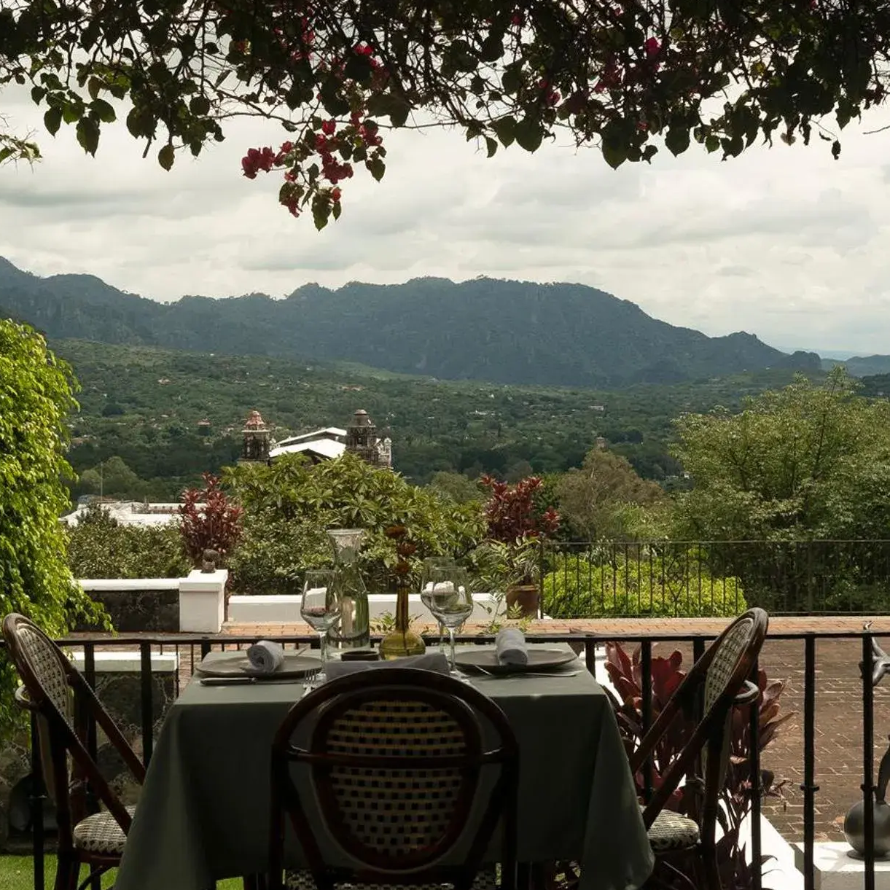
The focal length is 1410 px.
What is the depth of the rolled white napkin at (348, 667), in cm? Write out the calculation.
Opposite edges: (324, 666), (448, 662)
Actual span ≈ 26.3 cm
Span in the image = √((448 − 324)² + (666 − 662)²) = 124 px
Depth = focal length × actual span / span in the image = 1410 × 26.3 / 124 = 299.1 cm
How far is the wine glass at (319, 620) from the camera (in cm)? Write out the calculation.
Opposite edges: (319, 569), (319, 682)
Actual span ≈ 25.6 cm
Span in the image = 682 − 569 = 113 px
Depth = focal length × actual span / span in the image = 1410 × 25.6 / 113 = 319.4 cm
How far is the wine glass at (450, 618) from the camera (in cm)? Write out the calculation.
Opposite edges: (433, 557), (455, 670)
Actual span ≈ 25.9 cm
Span in the image = √((455 − 433)² + (670 − 557)²) = 115 px
Depth = focal length × actual span / span in the image = 1410 × 25.9 / 115 = 317.6 cm
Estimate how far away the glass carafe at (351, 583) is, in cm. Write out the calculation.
Opposite edges: (345, 529), (354, 649)
Actual span ≈ 27.4 cm
Span in the image = √((354 − 345)² + (649 − 529)²) = 120 px
Depth = focal length × actual span / span in the image = 1410 × 27.4 / 120 = 321.9 cm
